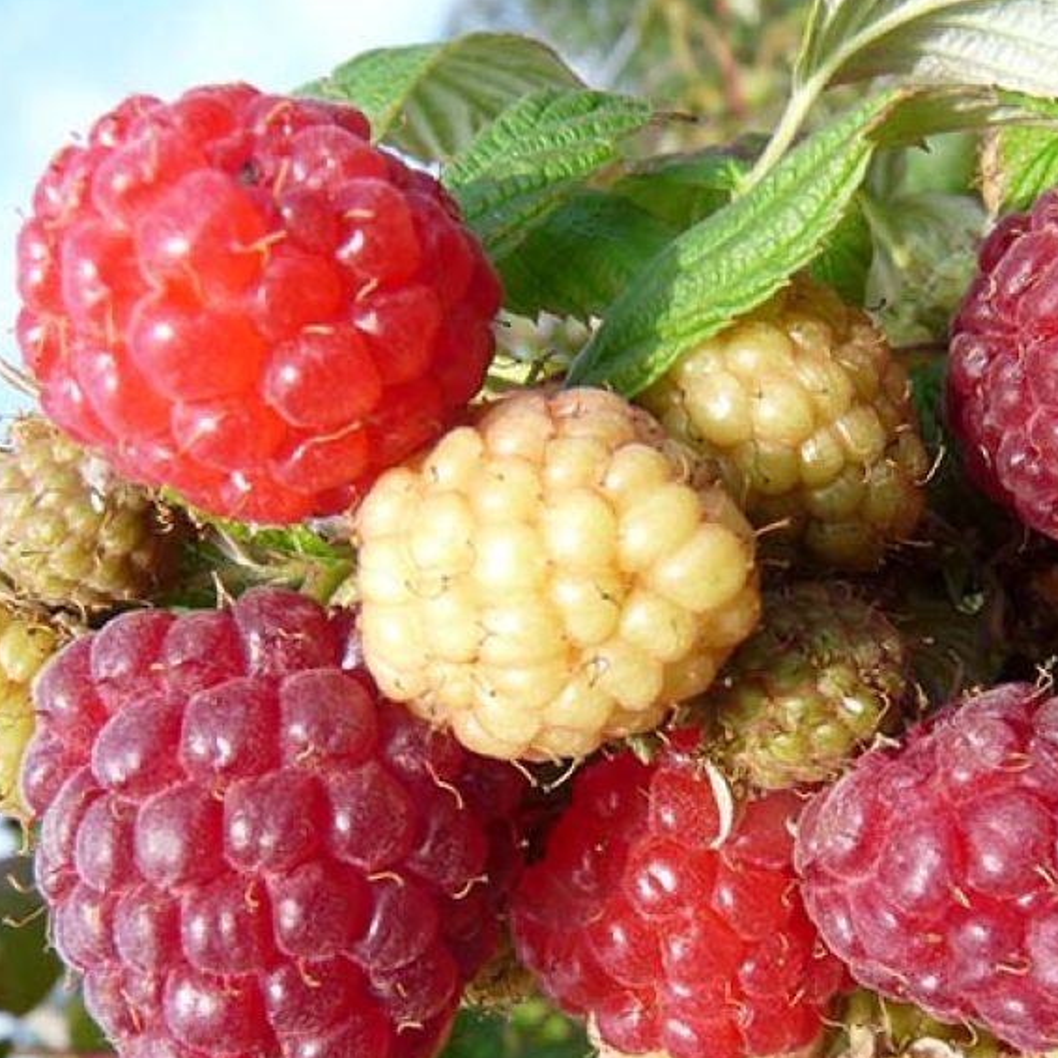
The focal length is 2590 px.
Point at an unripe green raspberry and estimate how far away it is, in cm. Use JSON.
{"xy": [804, 423], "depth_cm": 11.6}
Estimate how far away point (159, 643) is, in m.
0.116
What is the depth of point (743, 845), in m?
0.119
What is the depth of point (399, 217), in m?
0.107
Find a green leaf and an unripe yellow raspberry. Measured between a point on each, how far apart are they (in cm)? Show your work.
Green leaf: at (731, 257), depth ≈ 11.5 cm
Unripe yellow raspberry: at (550, 576), depth ≈ 10.6 cm
Offset in the image plane ≈ 1.6 cm
Depth offset = 11.5 − 10.6 = 0.9 cm
Total distance = √(offset in the image plane² + depth offset²) = √(1.6² + 0.9²) = 1.8 cm
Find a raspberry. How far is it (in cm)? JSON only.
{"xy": [260, 858], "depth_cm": 11.1}
